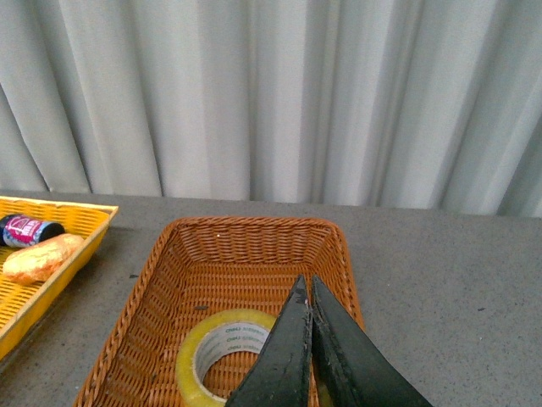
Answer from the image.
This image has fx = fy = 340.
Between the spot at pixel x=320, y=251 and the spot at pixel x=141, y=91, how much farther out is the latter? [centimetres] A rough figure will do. 9cm
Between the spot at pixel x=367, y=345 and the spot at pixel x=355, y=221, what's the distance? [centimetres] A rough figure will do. 56cm
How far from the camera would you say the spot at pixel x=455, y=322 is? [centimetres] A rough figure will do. 42cm
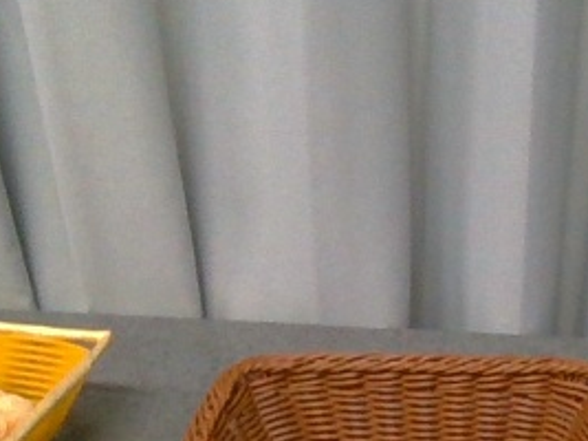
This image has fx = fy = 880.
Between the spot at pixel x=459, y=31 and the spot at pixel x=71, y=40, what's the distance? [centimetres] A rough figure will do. 27cm
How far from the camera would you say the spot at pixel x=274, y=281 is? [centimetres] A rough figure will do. 74cm
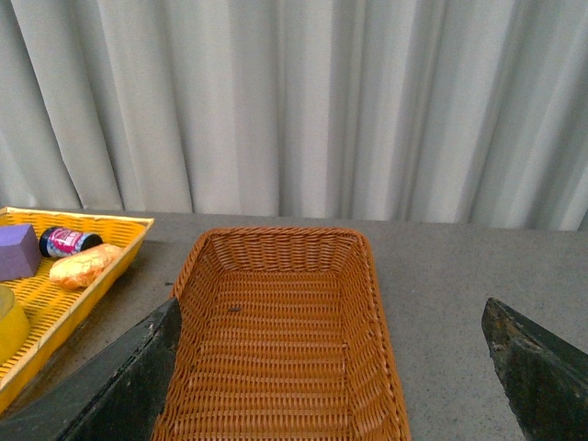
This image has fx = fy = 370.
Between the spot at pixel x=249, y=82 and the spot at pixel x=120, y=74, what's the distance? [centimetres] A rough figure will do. 20cm
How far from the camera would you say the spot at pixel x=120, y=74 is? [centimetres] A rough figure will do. 58cm
